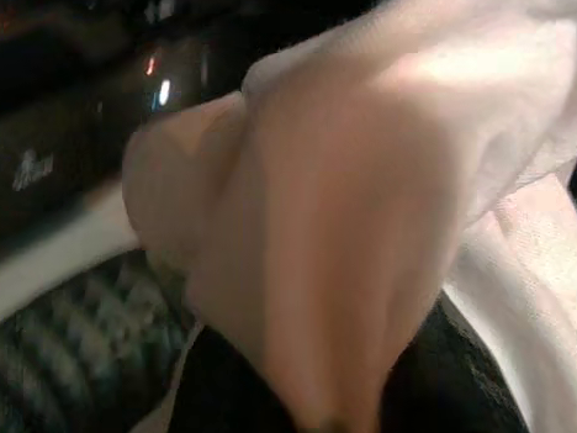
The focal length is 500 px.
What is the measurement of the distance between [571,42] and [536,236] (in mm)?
47

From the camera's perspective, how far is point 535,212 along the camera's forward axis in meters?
0.101

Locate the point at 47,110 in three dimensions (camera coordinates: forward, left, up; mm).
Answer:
(310, 154, 67)

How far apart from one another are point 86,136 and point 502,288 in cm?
30.9

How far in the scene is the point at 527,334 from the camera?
84mm

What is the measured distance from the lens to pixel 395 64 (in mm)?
56

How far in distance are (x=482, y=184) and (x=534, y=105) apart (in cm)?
1.1

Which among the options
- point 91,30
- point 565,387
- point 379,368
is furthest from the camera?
point 91,30

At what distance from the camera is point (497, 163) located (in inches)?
2.53

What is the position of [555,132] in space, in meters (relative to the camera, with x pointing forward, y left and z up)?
(0.064, -0.034, 0.011)

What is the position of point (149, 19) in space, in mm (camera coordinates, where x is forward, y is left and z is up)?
(323, 93, 131)

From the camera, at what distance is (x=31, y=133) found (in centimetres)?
31.1

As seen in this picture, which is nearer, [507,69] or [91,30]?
[507,69]

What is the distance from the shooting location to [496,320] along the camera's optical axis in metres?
0.085

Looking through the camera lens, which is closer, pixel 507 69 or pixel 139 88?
pixel 507 69

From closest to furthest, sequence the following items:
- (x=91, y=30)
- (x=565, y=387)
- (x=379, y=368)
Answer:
1. (x=379, y=368)
2. (x=565, y=387)
3. (x=91, y=30)

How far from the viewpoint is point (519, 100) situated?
0.194 feet

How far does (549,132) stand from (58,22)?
30.9 cm

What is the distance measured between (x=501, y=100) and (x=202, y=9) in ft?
1.057

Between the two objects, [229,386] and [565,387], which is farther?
[565,387]

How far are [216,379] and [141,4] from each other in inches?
12.27

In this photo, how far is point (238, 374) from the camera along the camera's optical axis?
0.063 m

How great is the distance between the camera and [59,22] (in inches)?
11.60
